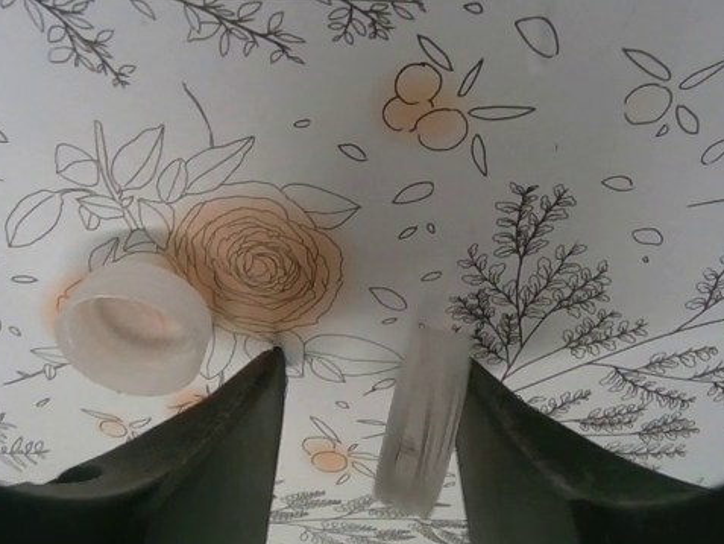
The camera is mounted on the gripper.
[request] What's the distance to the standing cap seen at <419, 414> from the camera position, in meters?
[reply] Approximately 0.134 m
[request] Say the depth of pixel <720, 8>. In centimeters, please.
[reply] Approximately 9.7 cm
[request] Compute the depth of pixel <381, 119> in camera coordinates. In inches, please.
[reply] Approximately 4.4 in
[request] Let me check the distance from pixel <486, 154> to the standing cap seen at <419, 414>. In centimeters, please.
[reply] Approximately 5.9 cm
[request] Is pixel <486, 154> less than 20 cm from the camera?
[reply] Yes
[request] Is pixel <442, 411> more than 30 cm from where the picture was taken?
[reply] No
